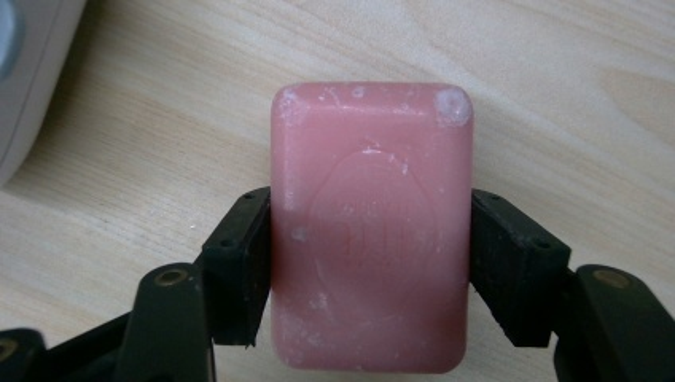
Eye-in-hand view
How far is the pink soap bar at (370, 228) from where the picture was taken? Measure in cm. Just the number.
7.8

